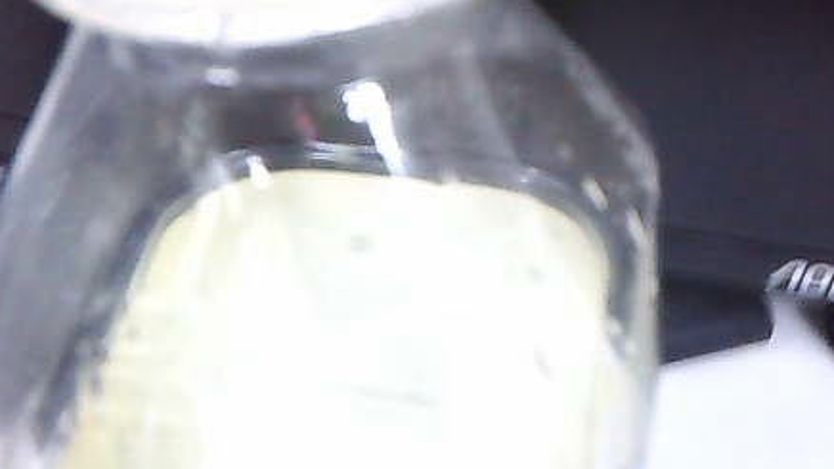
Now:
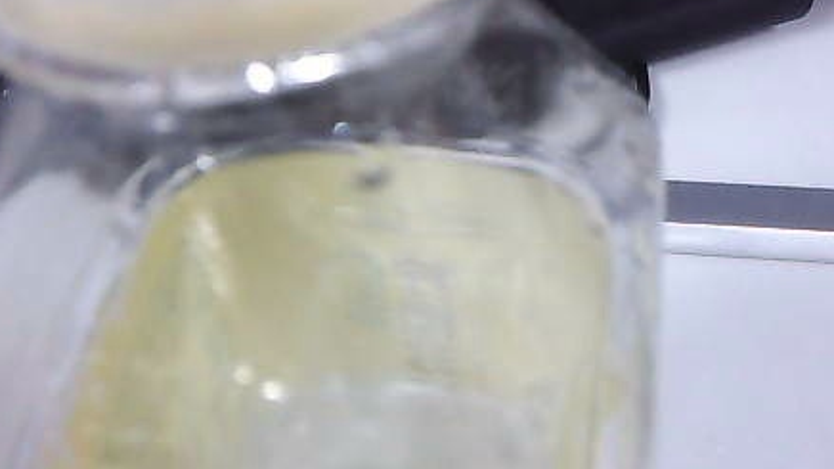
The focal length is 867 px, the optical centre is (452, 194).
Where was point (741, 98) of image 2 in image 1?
[701, 419]
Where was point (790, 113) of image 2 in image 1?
[742, 442]
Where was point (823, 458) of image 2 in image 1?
out of view
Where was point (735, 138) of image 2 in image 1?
[694, 464]
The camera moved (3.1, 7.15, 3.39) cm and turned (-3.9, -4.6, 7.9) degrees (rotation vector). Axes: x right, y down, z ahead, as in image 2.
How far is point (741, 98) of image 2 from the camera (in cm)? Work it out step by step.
Match in image 1: (701, 419)
Lens distortion: small
Corrected for the turn = (701, 419) rotated by (3.9, 4.6, -7.9) degrees = (799, 321)
Shift in y = 321 − 98 = 223 px
Pixels from centre = 321 − 194 = 127 px
Depth = (focal length × move down − pixels from centre × move ahead) ÷ shift = (867 × 7.15 − 127 × 3.39) ÷ 223 = (6199.05 − 430.53) ÷ 223 = 5768.52 ÷ 223 = 25.9 cm
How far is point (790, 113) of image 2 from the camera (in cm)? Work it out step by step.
Match in image 1: (742, 442)
Lens distortion: small
Corrected for the turn = (742, 442) rotated by (3.9, 4.6, -7.9) degrees = (845, 339)
Shift in y = 339 − 113 = 226 px
Pixels from centre = 339 − 194 = 145 px
Depth = (focal length × move down − pixels from centre × move ahead) ÷ shift = (867 × 7.15 − 145 × 3.39) ÷ 226 = (6199.05 − 491.55) ÷ 226 = 5707.5 ÷ 226 = 25.3 cm
